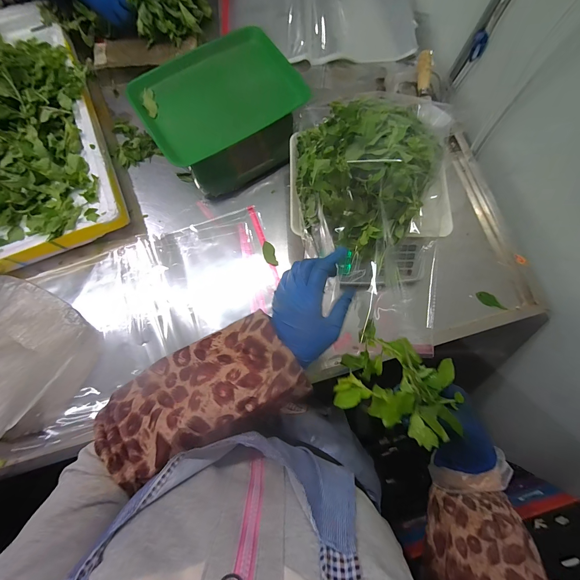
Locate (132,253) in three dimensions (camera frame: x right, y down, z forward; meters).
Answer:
(-0.311, -0.072, 0.546)

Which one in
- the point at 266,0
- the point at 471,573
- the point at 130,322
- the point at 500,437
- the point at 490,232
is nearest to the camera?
the point at 471,573

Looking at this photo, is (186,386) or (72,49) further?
(72,49)

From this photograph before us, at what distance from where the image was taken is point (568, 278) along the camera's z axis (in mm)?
604

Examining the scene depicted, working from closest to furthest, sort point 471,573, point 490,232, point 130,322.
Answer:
point 471,573, point 130,322, point 490,232

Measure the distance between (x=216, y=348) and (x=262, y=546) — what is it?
0.17m

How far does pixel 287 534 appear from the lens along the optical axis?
0.20 meters

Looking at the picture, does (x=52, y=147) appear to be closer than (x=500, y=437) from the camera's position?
Yes

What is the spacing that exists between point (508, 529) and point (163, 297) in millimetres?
570

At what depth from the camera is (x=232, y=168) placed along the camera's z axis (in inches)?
21.20

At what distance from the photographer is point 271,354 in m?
0.29

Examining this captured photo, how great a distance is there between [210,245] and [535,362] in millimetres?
816

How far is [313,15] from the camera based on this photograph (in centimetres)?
68.3

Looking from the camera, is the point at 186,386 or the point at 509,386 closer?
the point at 186,386

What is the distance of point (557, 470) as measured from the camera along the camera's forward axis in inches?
25.61

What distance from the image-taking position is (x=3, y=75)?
1.681 feet

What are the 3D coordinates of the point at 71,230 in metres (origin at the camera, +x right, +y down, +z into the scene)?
(-0.401, -0.109, 0.506)

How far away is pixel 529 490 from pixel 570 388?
289 millimetres

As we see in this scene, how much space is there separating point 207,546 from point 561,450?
0.83 metres

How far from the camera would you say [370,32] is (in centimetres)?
66.2

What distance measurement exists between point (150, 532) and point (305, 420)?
0.803 feet

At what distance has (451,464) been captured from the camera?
1.070ft

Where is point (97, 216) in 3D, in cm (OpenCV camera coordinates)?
(-35.5, -13.5, 50.9)
